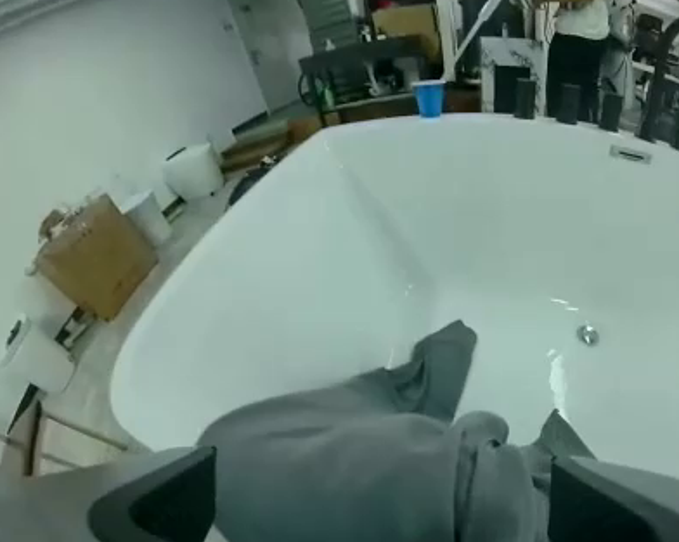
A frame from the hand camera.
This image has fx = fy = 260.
- please estimate depth for the spot at pixel column 423, row 212
A. 106.4 centimeters
B. 61.5 centimeters
- B.
- Now find how far the spot at pixel column 423, row 212 is from the spot at pixel column 506, row 116.
A. 19.6 centimeters
B. 28.6 centimeters
- B.
- Report the depth value at the spot at pixel column 238, row 167.
A. 134.8 centimeters
B. 283.2 centimeters
- B.
- What's the depth of the spot at pixel column 506, row 116 in this frame?
A. 67.0 centimeters
B. 134.3 centimeters
C. 94.9 centimeters
D. 47.3 centimeters
- D.
